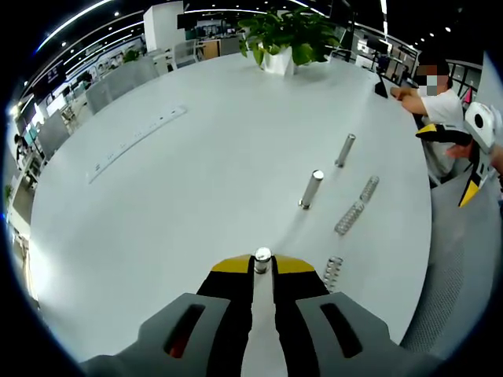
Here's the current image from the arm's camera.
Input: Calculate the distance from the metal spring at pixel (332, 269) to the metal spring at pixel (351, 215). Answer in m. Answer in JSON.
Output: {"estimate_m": 0.071}
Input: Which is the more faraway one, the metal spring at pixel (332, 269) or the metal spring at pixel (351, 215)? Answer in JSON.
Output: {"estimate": "metal spring at pixel (351, 215)"}
